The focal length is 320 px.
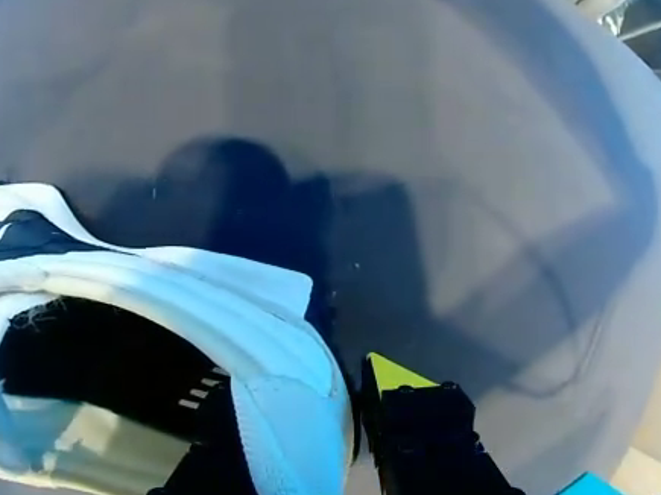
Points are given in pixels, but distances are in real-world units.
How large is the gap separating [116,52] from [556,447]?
0.528 meters

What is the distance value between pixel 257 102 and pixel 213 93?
25mm

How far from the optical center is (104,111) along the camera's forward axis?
0.136 metres

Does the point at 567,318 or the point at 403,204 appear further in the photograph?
the point at 567,318

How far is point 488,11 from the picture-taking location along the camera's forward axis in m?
0.178

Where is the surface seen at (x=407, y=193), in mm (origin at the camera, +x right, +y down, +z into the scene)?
(44, -30, 176)

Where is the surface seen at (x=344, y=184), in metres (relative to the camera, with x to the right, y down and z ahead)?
(0.007, -0.033, 0.168)

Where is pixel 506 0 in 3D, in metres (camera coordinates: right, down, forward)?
(0.150, -0.208, 0.181)

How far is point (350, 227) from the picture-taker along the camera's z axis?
171 millimetres

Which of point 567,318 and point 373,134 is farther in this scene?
point 567,318

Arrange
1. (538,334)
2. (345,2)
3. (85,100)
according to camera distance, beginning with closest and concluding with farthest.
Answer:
(85,100), (345,2), (538,334)

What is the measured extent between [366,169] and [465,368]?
14.8 centimetres

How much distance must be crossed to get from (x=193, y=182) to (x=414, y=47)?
0.506 ft

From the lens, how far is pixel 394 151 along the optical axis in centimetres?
17.2

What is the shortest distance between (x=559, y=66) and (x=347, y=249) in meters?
0.254

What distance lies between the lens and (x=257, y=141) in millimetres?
157

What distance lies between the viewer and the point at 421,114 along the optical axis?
173 mm

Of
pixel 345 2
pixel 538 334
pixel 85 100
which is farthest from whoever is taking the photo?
pixel 538 334

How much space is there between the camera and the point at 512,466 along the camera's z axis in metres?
0.228

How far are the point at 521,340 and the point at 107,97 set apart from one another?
32.2 centimetres

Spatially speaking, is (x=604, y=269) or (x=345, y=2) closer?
(x=345, y=2)

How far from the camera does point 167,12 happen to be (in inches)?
5.35

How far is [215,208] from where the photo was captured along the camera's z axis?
0.155 meters
